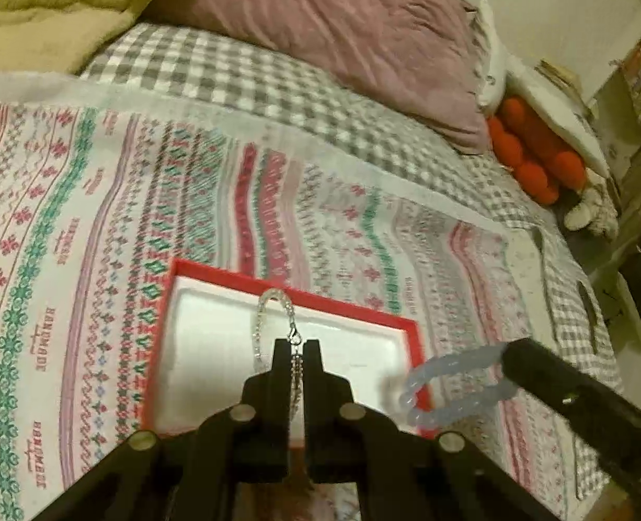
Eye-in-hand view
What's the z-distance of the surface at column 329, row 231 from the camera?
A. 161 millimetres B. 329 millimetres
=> B
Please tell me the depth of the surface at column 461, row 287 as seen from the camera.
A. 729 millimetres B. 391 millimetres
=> B
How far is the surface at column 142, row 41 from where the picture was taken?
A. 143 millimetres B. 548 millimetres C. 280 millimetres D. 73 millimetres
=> C
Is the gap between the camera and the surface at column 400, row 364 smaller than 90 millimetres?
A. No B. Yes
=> A
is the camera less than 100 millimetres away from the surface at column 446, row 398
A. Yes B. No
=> B
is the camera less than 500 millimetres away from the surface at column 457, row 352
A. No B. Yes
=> B
